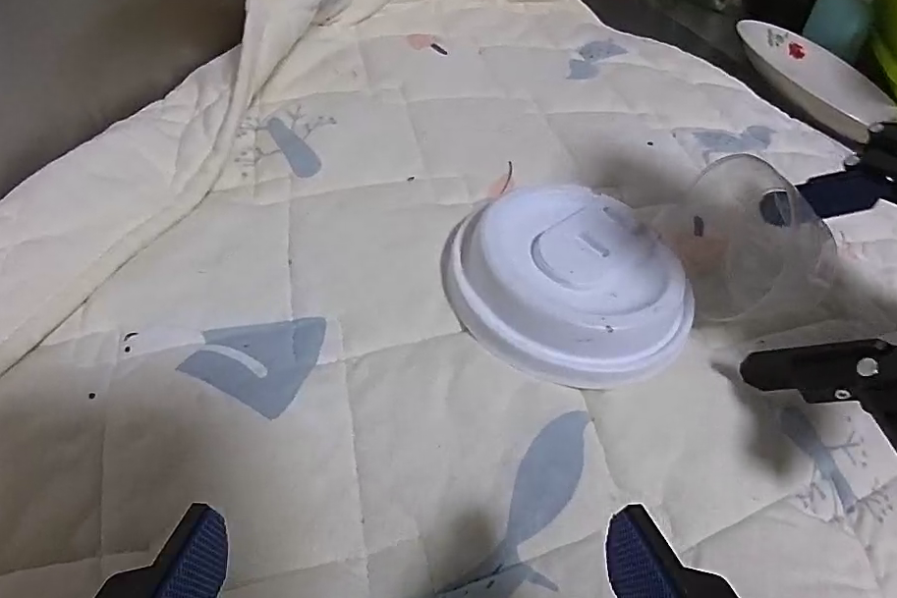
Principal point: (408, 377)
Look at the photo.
Identify the white plastic lid and give its position relative to the camera as x, y, z in millimeters, using the axes x right, y down, z forward. [51, -21, 195]
